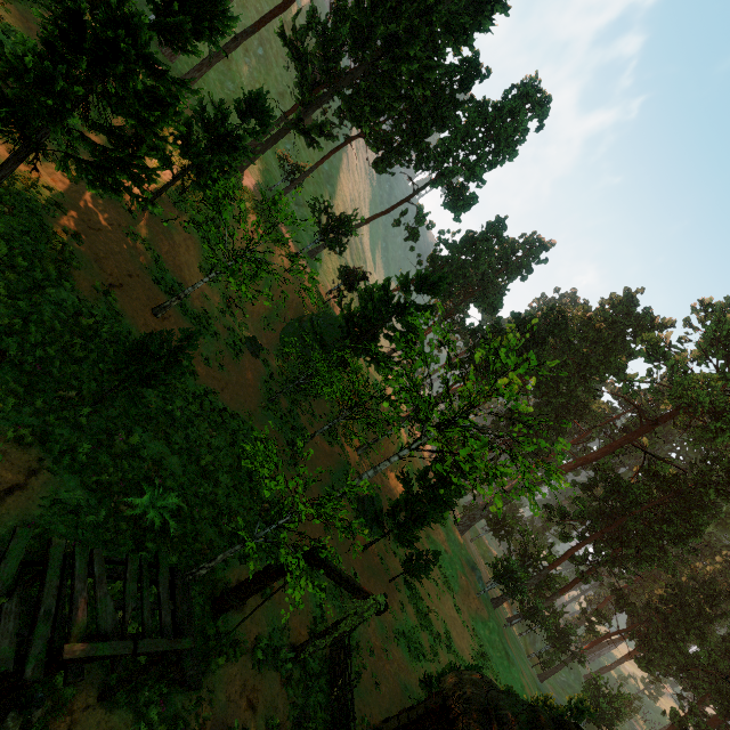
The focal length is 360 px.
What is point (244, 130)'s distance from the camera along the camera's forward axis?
18.5m

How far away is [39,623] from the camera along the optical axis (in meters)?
5.13

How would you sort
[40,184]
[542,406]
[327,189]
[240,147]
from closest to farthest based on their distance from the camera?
[40,184], [240,147], [542,406], [327,189]

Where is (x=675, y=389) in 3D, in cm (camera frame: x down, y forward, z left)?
(253, 3762, -3204)

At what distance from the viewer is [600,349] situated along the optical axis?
46750 mm

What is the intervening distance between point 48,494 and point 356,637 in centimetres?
1436

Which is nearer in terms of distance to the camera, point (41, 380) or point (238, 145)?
point (41, 380)

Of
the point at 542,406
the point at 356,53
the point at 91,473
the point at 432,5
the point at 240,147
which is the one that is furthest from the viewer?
the point at 542,406

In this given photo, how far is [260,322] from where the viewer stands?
28.9 m

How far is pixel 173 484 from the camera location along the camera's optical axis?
11.1 meters

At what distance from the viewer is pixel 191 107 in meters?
17.8

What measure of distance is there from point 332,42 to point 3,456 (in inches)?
1325

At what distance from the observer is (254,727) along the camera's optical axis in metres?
9.47

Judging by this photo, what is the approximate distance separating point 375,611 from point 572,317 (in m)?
53.9

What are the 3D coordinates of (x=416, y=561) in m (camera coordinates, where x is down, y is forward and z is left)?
(12.07, 22.39, -3.18)

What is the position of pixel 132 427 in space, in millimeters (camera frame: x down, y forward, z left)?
(1904, 11180, 7110)

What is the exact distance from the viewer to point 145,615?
21.0 feet

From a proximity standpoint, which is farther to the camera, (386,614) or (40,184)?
(386,614)

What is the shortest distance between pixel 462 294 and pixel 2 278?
54.6m

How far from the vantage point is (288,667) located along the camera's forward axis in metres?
11.2

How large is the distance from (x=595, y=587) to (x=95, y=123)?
104m

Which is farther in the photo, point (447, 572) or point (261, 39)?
point (261, 39)

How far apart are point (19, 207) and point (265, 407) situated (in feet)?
44.0
